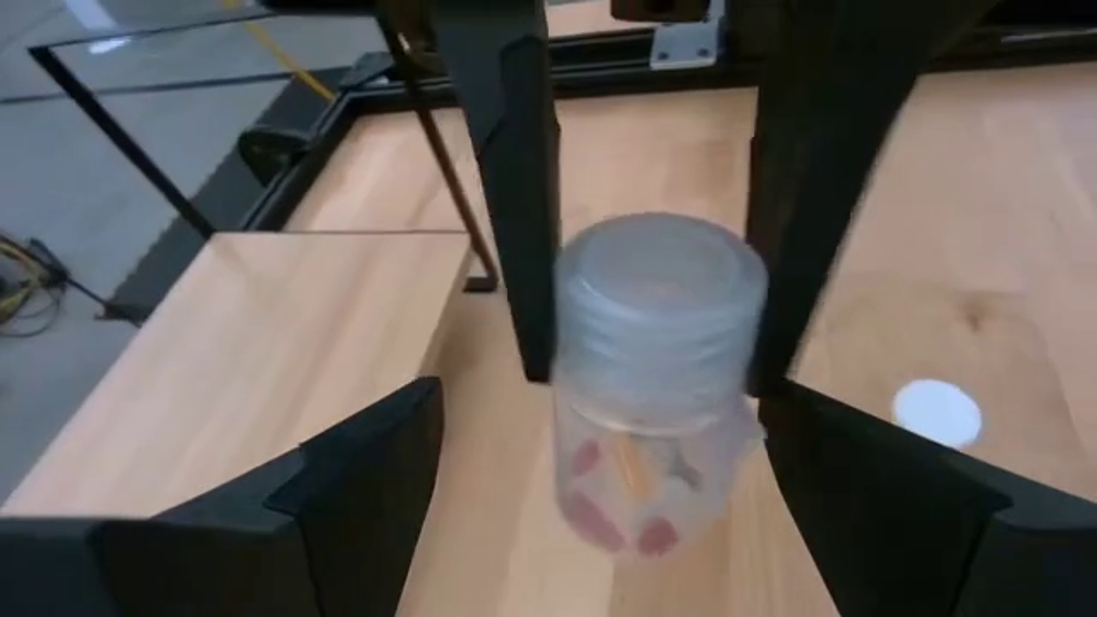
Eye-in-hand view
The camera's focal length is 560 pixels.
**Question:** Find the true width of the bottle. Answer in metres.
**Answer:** about 0.030 m

